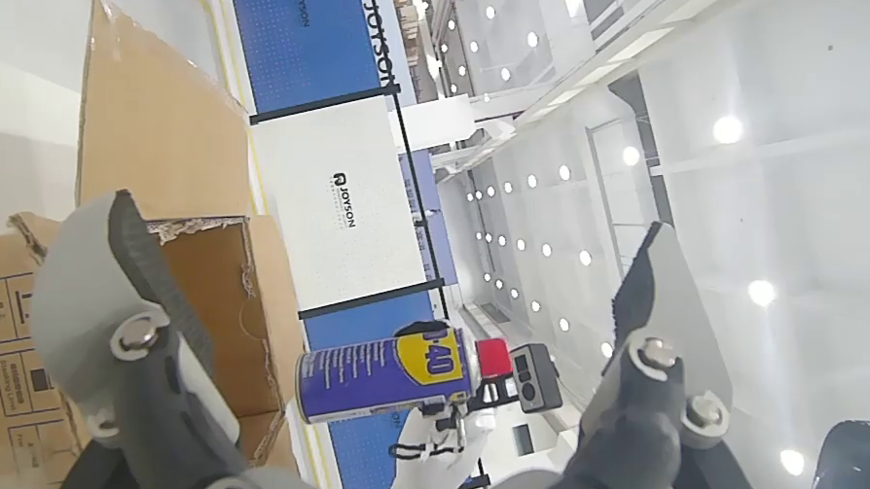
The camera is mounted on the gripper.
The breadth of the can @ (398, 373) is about 2.4 inches.
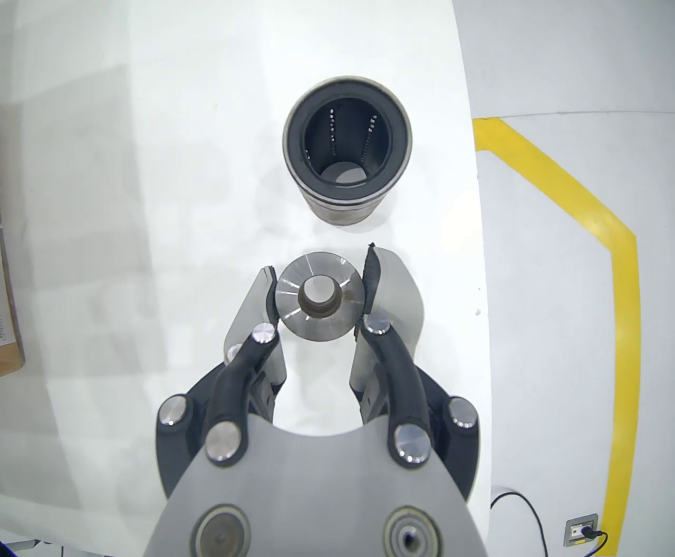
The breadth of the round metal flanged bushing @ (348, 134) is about 2.0 inches.
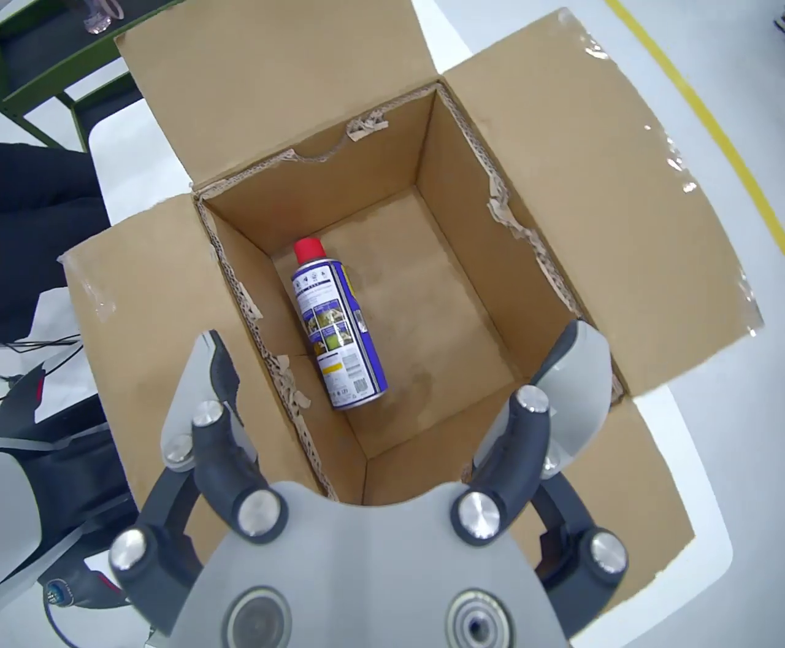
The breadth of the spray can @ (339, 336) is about 2.4 inches.
